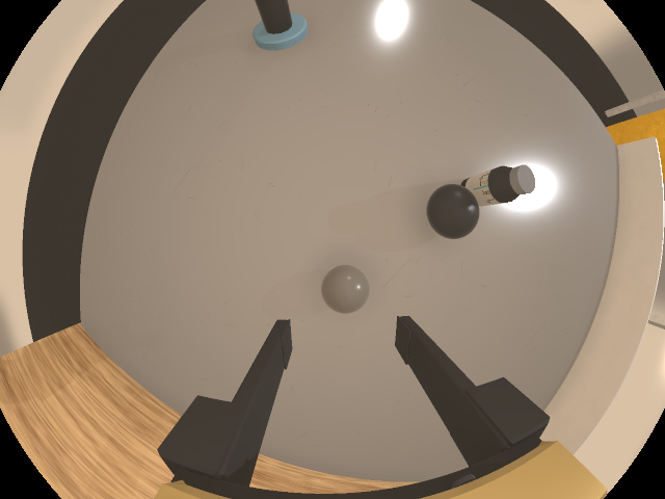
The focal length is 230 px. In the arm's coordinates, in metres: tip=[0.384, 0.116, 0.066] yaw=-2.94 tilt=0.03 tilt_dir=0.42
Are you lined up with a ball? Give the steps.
Ball: at (345, 289)
Going straight down, the gripper lands at: (340, 291)
Gap right in the image ≈ 0.005 m
Gap up in the image ≈ 0.002 m
Image right, in the arm's axes = (cos(yaw), sin(yaw)) = (cos(-2.94), sin(-2.94)) = (-0.980, -0.200)
Image up, in the arm's axes = (-sin(yaw), cos(yaw)) = (0.200, -0.980)
Move = gap right × image right + gap up × image up = 0.005 × (-0.980, -0.200) + 0.002 × (0.200, -0.980) = (-0.004, -0.003) m
New position = tip + move = (0.384, 0.116) + (-0.004, -0.003) = (0.380, 0.113) m
Length of the move = √((-0.004)² + (-0.003)²) = 0.005 m
Lined up (within 0.02 m)? 0.005 < 0.02, so yes
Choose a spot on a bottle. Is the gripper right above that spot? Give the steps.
Bottle: at (501, 184)
Going straight down, the gripper lands at: (340, 291)
Gap right in the image ≈ 0.174 m
Gap up in the image ≈ 0.111 m
Image right, in the arm's axes = (cos(yaw), sin(yaw)) = (cos(-2.94), sin(-2.94)) = (-0.980, -0.200)
Image up, in the arm's axes = (-sin(yaw), cos(yaw)) = (0.200, -0.980)
Move = gap right × image right + gap up × image up = 0.174 × (-0.980, -0.200) + 0.111 × (0.200, -0.980) = (-0.148, -0.144) m
New position = tip + move = (0.384, 0.116) + (-0.148, -0.144) = (0.236, -0.028) m
Length of the move = √((-0.148)² + (-0.144)²) = 0.206 m
Lined up (within 0.02 m)? 0.206 ≥ 0.02, so no
